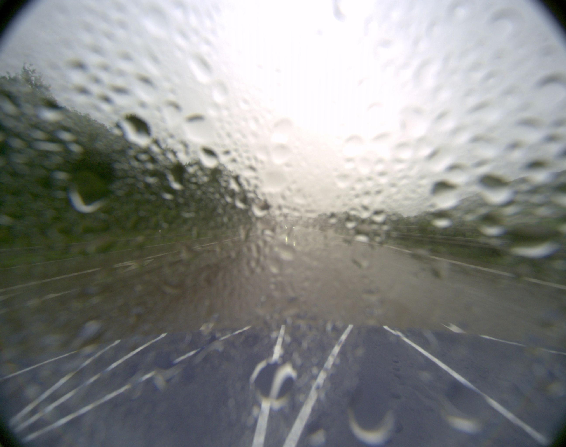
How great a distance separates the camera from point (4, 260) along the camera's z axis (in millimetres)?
11153

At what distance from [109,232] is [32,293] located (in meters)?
16.9

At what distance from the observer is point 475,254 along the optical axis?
8070mm

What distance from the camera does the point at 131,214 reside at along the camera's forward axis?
21486 millimetres

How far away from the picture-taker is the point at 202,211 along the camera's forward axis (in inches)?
1849

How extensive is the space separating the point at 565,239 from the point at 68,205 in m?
30.6

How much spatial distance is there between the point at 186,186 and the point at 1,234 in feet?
87.9

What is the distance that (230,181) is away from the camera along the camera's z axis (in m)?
62.6

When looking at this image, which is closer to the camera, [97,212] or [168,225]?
[97,212]

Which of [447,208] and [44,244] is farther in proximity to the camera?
[447,208]

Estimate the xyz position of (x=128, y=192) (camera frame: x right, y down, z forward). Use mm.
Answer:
(-25844, -5473, 32914)

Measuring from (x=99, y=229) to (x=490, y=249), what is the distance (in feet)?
86.0

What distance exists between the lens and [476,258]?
7619 mm

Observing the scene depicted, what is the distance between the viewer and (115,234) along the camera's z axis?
1916cm

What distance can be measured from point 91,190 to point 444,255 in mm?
43545

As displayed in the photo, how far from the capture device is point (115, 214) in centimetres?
1982

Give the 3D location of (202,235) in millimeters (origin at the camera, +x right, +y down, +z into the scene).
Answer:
(-11336, 1399, 27589)

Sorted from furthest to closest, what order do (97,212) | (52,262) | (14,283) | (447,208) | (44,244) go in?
(447,208)
(97,212)
(44,244)
(52,262)
(14,283)

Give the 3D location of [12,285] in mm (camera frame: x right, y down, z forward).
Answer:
(-8459, 1871, 6199)

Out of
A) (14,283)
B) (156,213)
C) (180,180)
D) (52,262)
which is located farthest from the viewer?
(180,180)

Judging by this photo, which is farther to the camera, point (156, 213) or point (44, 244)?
point (156, 213)

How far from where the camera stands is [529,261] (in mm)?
6503

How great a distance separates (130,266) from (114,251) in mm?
7599
